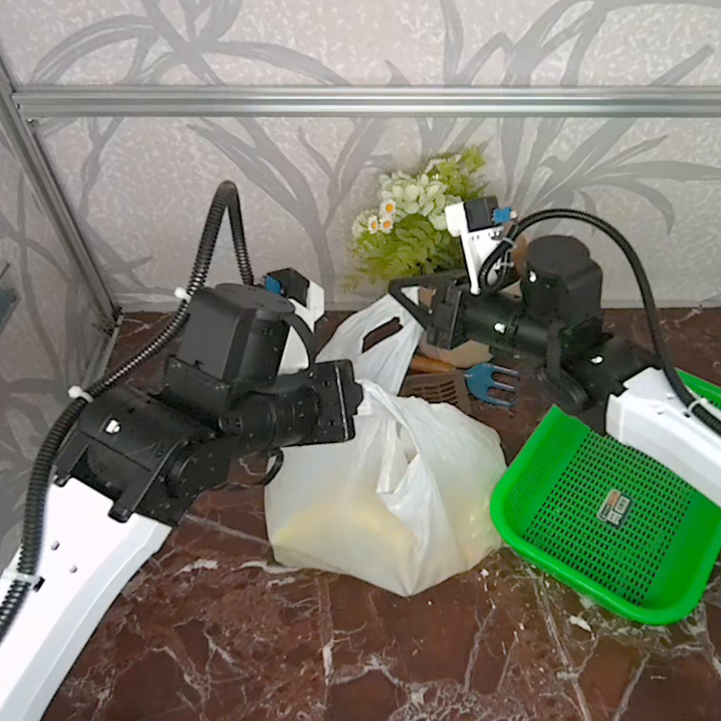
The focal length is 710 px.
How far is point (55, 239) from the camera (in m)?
1.109
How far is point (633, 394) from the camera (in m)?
0.594
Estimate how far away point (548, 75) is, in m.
0.958
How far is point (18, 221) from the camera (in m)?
1.016
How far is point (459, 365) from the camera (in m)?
1.127
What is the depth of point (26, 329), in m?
1.037
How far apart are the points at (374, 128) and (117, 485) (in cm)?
74.1
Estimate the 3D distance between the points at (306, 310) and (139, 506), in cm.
23.4
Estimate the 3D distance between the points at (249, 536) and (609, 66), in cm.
79.5
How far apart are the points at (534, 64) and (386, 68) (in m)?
0.197
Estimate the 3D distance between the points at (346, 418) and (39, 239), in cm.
74.9
